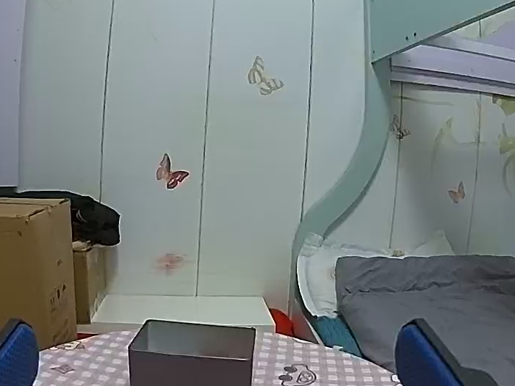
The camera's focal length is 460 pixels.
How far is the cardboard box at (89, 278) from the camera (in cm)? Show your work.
Actual size ≈ 26.6 cm
Edge pixels: (87, 323), (92, 245)
Apparent size = √((92 - 87)² + (323 - 245)²) = 78 px
Depth = focal length · actual size / apparent size = 460 · 26.6 / 78 = 156.9 cm
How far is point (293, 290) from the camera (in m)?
1.78
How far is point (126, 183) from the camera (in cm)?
173.3
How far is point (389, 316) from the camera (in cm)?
123.9
